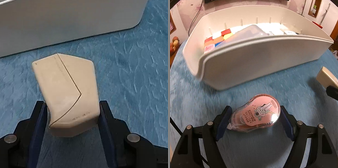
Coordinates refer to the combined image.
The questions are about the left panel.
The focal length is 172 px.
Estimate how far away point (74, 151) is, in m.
0.134
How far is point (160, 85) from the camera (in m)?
0.149
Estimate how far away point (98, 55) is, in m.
0.176
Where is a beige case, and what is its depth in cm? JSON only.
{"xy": [69, 93], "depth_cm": 11.0}
